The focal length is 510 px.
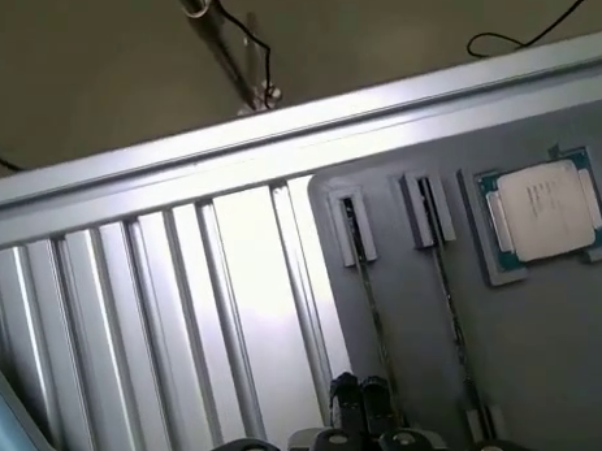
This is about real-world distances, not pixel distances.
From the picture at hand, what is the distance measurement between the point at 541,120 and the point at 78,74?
120.3 centimetres

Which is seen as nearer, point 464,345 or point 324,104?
point 464,345

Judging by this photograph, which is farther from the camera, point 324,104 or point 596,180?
point 324,104

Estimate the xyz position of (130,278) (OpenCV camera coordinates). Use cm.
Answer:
(-8.8, 2.8, 26.7)

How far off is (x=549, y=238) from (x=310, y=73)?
1007mm

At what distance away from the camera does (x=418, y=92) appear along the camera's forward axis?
26.3 cm

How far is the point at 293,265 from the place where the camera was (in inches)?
10.38

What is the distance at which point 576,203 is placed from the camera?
23.1cm

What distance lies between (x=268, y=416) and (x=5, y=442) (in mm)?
118

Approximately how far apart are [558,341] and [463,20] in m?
1.083

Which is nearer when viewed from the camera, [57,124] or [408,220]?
[408,220]

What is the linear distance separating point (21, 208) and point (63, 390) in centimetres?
9.9

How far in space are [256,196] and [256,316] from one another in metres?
0.062

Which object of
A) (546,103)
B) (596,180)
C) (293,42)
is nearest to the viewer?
(596,180)

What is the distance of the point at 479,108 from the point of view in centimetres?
26.0

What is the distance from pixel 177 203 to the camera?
26.9 cm

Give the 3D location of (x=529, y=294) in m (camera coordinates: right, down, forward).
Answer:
(0.110, 0.033, 0.241)

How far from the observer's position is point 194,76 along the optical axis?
1201 mm

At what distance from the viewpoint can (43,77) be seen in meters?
1.231

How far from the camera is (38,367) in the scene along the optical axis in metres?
0.265

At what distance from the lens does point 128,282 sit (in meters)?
0.267

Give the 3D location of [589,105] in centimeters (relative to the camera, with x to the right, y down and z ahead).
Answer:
(14.3, -5.9, 25.0)

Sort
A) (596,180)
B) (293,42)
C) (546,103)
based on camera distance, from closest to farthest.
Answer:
(596,180), (546,103), (293,42)
